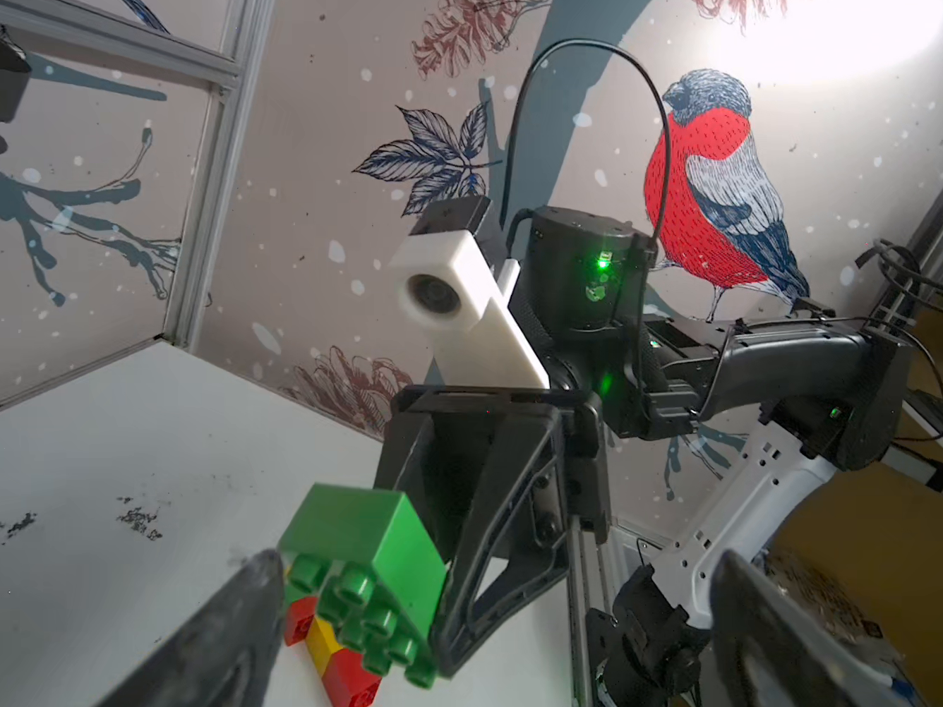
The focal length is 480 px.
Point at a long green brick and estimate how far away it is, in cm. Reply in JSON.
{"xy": [356, 543], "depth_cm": 12.0}
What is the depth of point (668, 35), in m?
0.618
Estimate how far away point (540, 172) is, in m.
0.676
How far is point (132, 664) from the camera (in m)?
0.386
